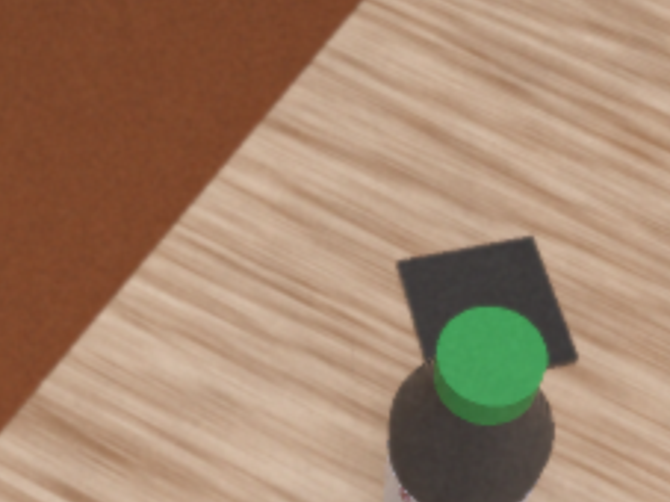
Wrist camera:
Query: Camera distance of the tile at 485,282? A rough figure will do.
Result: 43 cm
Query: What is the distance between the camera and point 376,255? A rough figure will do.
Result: 44 cm
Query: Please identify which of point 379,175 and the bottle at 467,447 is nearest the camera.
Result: The bottle at 467,447
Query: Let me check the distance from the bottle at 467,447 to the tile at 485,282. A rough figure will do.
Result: 19 cm
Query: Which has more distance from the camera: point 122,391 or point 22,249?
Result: Point 22,249
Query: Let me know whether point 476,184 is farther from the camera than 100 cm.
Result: No
